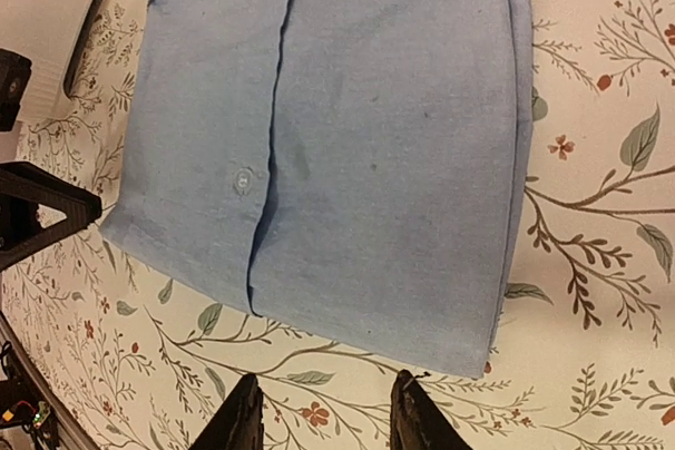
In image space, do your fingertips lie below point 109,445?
no
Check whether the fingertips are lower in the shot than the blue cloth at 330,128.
yes
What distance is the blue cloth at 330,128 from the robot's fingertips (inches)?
5 inches
